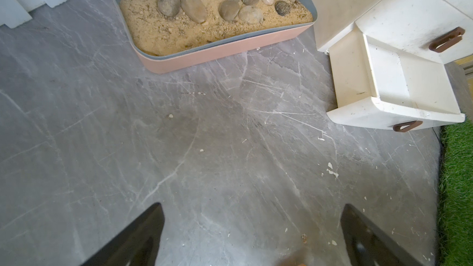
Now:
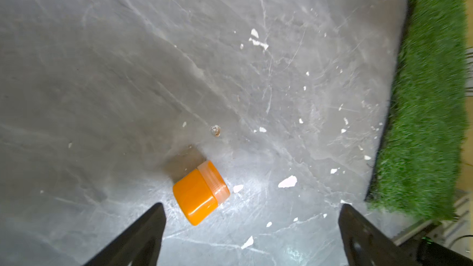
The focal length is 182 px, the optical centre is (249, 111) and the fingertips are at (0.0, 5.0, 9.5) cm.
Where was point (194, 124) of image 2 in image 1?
[292, 231]
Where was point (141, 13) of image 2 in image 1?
[272, 152]
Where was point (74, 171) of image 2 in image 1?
[227, 254]
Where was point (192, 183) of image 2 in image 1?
out of view
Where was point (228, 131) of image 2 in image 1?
[311, 240]
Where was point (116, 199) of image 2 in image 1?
out of view
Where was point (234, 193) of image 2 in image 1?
out of view
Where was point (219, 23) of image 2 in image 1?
[310, 158]
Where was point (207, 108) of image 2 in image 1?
[300, 219]
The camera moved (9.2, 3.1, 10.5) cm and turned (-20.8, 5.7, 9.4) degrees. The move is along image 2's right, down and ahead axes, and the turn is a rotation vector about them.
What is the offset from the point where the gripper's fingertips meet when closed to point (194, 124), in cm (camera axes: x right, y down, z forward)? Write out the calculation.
Match in image 1: (292, 231)
Lens distortion: small
Without the rotation = (292, 231) rotated by (20.8, -5.7, -9.4) degrees = (280, 145)
Shift in x = 280 - 194 = 86 px
Pixels from centre = 280 - 249 = 31 px
Depth = (focal length * move right - pixels from centre * move ahead) / shift = (182 * 9.2 - 31 * 10.5) / 86 = (1674.4 - 325.5) / 86 = 1348.9 / 86 = 15.7 cm
Right of the camera = (x - centre x) * depth / focal length = (194 - 249) * 15.7 / 182 = -4.7 cm
Down from the camera = (y - centre y) * depth / focal length = (124 - 111) * 15.7 / 182 = 1.1 cm
Offset = (right, down, depth) - fingertips = (-4.7, 1.1, 15.7) - (0.0, 5.0, 9.5) = (-4.7, -3.9, 6.2) cm
Between the fingers? no
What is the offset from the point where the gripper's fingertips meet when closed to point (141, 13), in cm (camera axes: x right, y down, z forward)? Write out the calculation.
Match in image 1: (272, 152)
Lens distortion: small
Without the rotation = (272, 152) rotated by (20.8, -5.7, -9.4) degrees = (254, 83)
Shift in x = 254 - 141 = 113 px
Pixels from centre = 254 - 249 = 5 px
Depth = (focal length * move right - pixels from centre * move ahead) / shift = (182 * 9.2 - 5 * 10.5) / 113 = (1674.4 - 52.5) / 113 = 1621.9 / 113 = 14.4 cm
Right of the camera ≈ -8.6 cm
Down from the camera ≈ -7.3 cm
Offset = (right, down, depth) - fingertips = (-8.6, -7.3, 14.4) - (0.0, 5.0, 9.5) = (-8.6, -12.3, 4.9) cm
Between the fingers? no
